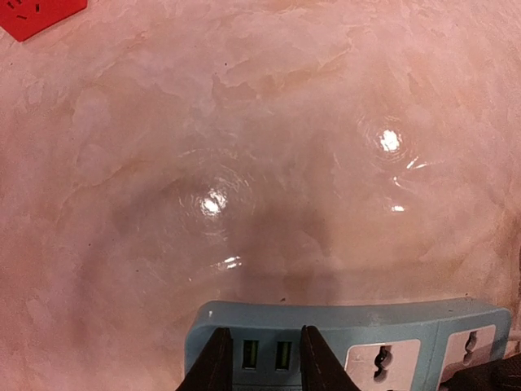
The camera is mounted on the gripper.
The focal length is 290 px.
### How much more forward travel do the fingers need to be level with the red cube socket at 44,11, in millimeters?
~99 millimeters.

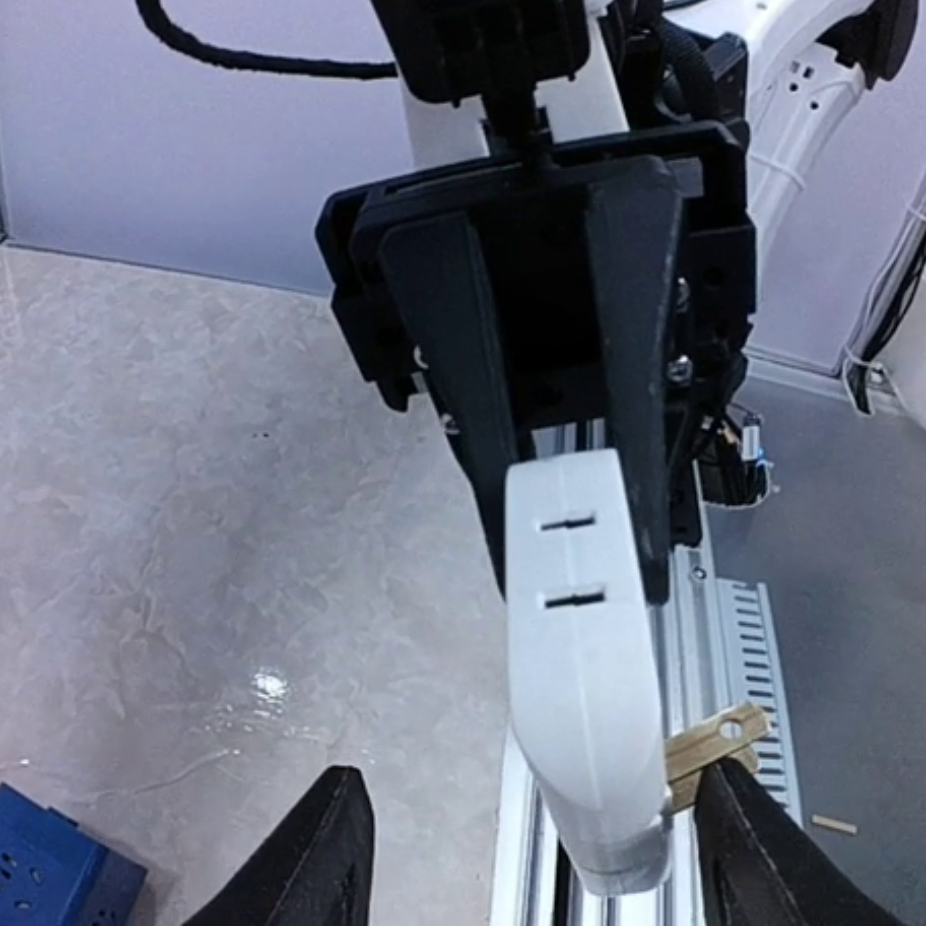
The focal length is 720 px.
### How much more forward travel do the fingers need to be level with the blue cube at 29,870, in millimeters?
~41 millimeters.

